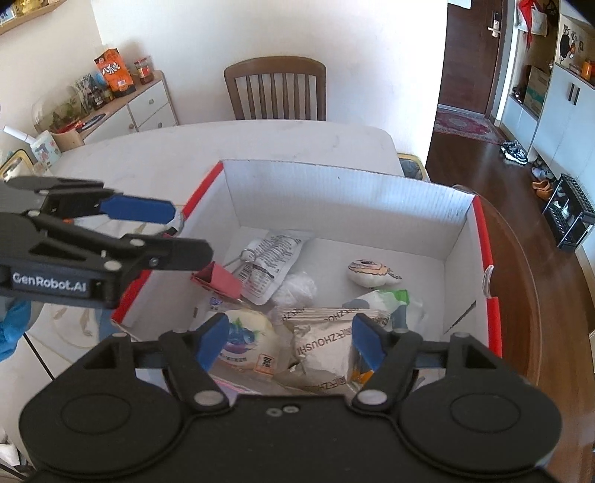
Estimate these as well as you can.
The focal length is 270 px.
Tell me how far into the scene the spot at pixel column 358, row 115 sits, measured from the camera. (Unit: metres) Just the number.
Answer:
1.127
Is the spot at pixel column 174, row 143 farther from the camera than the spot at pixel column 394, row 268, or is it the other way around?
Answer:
spot at pixel column 174, row 143
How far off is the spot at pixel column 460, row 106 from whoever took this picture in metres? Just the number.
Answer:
2.204
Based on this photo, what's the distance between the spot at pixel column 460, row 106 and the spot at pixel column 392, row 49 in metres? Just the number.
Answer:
2.058
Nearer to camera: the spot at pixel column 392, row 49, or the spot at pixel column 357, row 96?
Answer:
spot at pixel column 392, row 49
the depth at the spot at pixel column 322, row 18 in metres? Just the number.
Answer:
0.796
